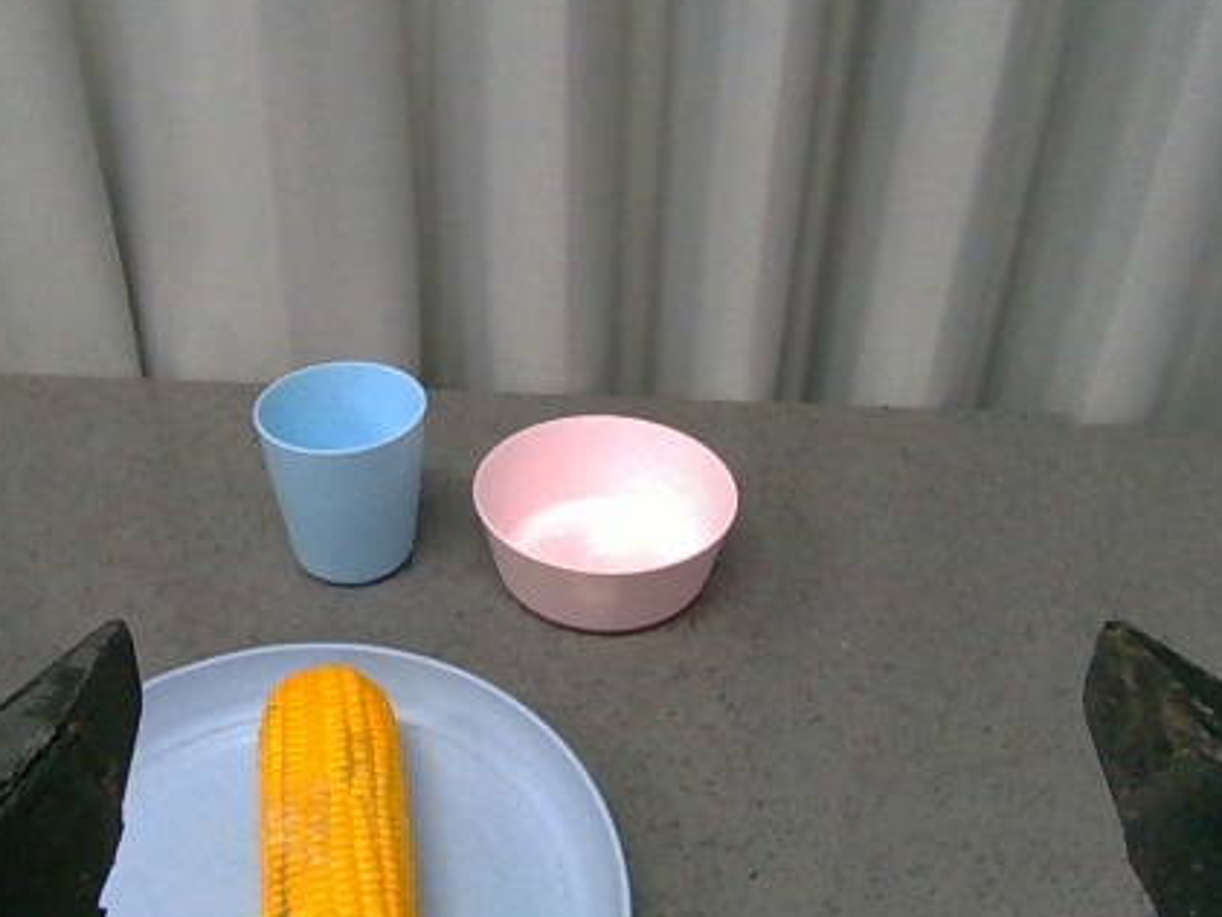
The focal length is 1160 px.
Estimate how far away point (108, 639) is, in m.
0.10
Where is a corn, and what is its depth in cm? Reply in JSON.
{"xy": [338, 866], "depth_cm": 34.4}
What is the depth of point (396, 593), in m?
0.53
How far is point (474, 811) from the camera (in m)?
0.41
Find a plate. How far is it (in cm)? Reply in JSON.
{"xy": [538, 872], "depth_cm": 38.9}
